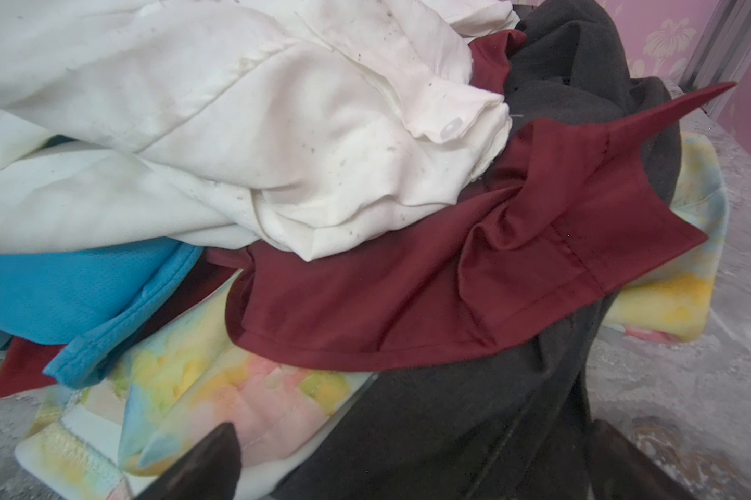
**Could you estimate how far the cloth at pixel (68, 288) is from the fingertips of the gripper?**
About 6.5 inches.

